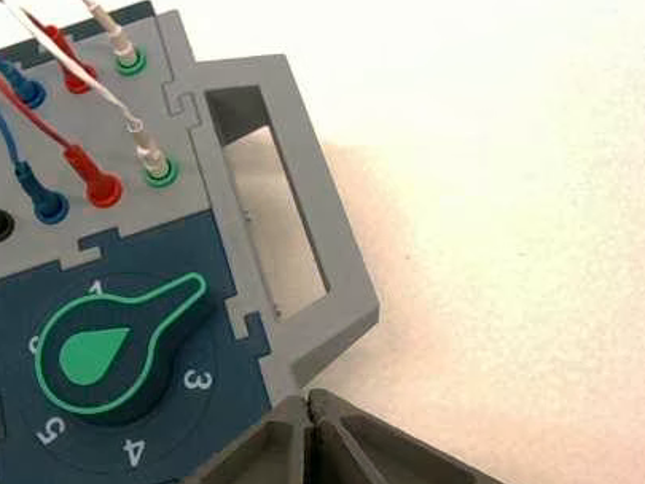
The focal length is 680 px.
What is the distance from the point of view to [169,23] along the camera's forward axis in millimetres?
295

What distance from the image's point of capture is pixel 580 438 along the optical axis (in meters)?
0.302

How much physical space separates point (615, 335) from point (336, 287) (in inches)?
6.00

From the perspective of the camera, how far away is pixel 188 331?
0.768 feet

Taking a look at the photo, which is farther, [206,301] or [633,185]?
[633,185]

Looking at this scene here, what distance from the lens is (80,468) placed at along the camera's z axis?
0.222 meters

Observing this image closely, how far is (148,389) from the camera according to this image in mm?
218

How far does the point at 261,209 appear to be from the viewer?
13.89 inches

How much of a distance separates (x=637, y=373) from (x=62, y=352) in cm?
24.8

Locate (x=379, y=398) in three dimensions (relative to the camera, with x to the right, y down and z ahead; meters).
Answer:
(0.026, 0.073, 0.314)

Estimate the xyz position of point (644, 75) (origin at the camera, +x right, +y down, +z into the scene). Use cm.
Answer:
(16.7, -8.6, 37.3)

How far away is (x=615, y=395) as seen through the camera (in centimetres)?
30.8

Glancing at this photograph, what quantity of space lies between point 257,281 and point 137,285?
0.045m

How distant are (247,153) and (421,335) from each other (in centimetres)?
13.3

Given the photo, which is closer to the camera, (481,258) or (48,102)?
(48,102)

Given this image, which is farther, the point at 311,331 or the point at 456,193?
the point at 456,193

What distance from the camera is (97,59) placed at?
290 millimetres
